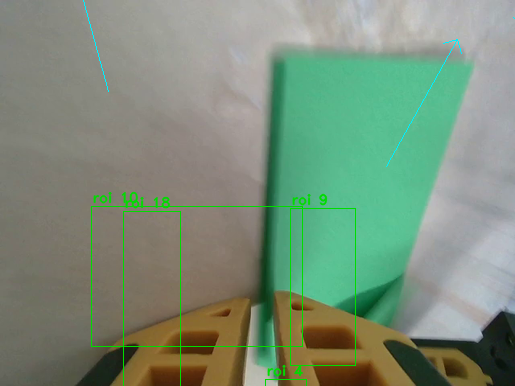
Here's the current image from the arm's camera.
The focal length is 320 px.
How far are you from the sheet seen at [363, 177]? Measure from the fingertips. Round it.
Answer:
2 inches
